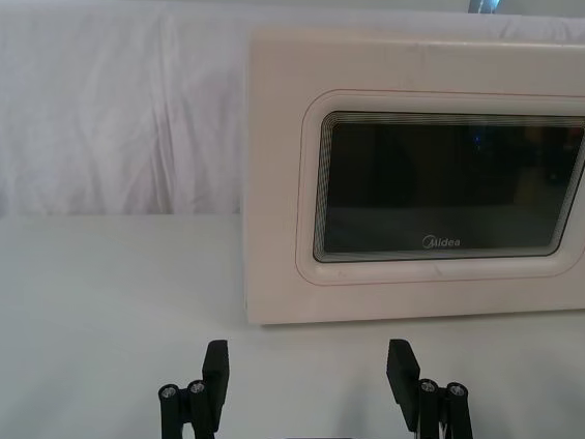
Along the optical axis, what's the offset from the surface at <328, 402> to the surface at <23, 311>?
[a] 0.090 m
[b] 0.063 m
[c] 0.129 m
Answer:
a
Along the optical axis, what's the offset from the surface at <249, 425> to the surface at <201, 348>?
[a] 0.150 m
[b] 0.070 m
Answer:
b
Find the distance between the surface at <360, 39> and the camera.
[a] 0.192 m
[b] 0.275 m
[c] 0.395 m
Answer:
b
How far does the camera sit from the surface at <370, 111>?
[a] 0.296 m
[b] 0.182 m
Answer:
a
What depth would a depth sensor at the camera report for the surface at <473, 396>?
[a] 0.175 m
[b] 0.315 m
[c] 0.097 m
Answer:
b
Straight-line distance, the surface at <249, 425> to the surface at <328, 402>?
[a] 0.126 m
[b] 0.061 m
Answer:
b
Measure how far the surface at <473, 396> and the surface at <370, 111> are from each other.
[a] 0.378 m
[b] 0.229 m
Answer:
b
